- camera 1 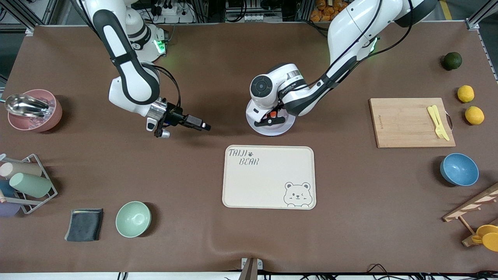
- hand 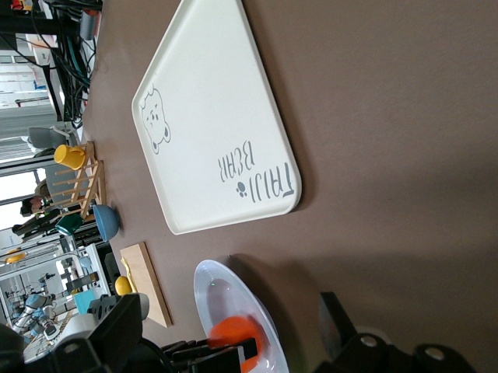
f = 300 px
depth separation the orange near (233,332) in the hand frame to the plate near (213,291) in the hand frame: 7.5 cm
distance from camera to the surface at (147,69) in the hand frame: 50.9 cm
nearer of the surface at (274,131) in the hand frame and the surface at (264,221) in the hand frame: the surface at (274,131) in the hand frame
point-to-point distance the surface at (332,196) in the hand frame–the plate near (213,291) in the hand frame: 28.0 cm
